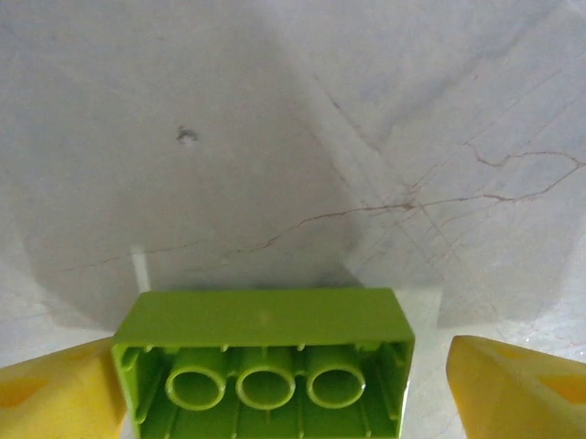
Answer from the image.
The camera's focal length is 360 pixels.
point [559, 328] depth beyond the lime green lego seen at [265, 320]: 2.0 cm
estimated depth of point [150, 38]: 7.3 cm
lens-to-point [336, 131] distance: 8.0 cm
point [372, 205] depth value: 8.7 cm
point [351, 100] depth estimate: 7.8 cm
